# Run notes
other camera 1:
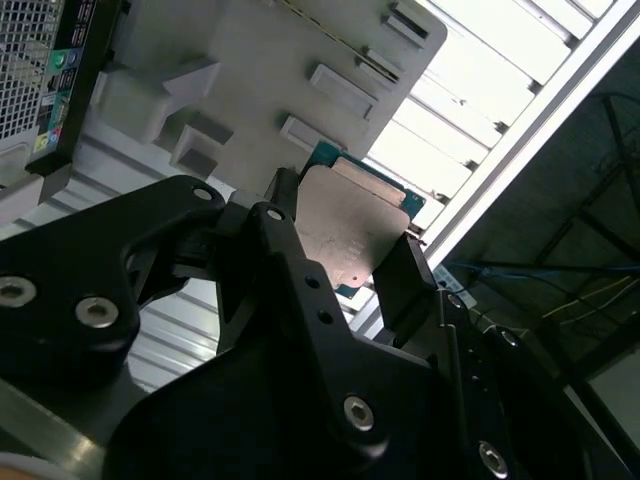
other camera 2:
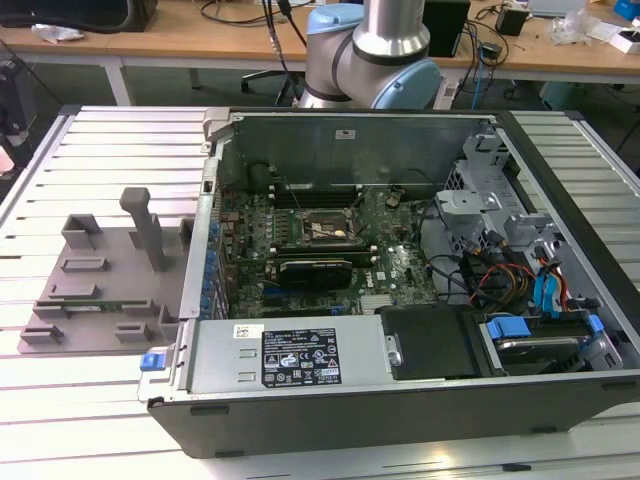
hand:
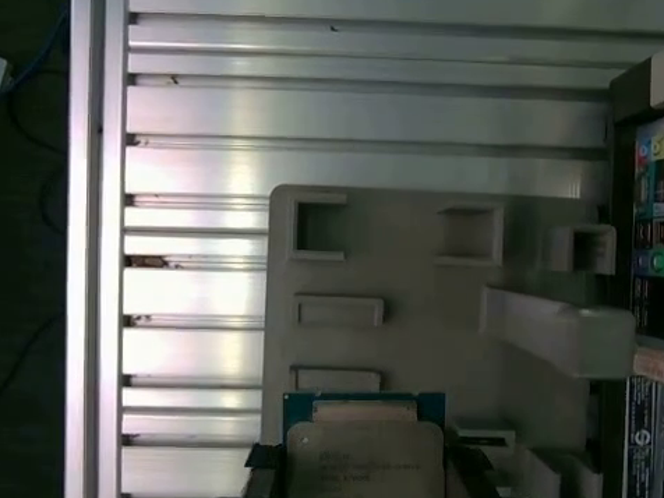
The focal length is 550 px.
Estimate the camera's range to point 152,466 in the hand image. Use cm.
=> 36.5
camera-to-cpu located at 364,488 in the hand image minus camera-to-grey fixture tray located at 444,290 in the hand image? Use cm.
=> -21.9
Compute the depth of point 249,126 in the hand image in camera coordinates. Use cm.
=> 36.3
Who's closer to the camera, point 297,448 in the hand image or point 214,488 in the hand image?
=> point 297,448 in the hand image
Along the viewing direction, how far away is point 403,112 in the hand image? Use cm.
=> 36.6
